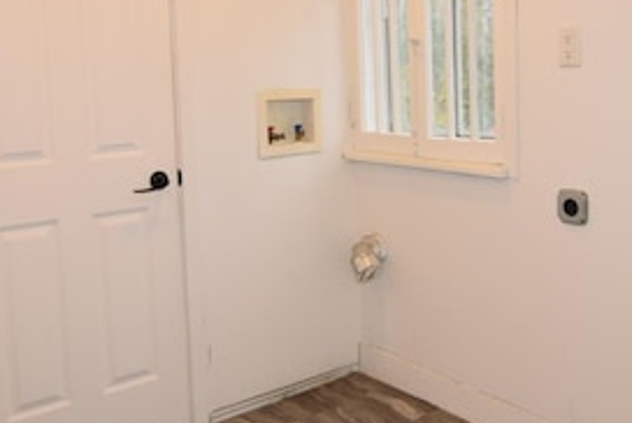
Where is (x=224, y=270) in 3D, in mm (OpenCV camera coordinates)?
(-350, 223, 2919)

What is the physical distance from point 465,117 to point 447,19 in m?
0.37

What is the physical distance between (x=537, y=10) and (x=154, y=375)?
1.91m

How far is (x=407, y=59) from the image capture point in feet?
9.21

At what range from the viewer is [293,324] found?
10.3 feet

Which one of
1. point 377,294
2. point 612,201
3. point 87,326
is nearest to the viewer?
point 612,201

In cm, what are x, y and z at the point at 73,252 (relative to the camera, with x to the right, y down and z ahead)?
(-83, 13, 259)

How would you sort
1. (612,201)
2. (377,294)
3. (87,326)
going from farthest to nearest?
(377,294), (87,326), (612,201)

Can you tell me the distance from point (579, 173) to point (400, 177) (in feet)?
2.84

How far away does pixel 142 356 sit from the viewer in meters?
2.78

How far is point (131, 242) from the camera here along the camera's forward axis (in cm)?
270

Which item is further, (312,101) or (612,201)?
(312,101)

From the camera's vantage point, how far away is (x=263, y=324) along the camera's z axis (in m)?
3.06

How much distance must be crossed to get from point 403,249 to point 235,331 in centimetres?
75

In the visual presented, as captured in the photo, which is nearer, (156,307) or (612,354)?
(612,354)

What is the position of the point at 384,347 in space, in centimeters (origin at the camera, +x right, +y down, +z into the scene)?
(31, 59, 322)

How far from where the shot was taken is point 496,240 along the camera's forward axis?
2590 millimetres

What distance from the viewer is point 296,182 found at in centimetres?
307

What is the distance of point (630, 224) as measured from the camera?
2.13 m

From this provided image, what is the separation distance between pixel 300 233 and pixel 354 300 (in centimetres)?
44

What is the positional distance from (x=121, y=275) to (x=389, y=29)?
1.40 metres

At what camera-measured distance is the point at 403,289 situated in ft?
10.1
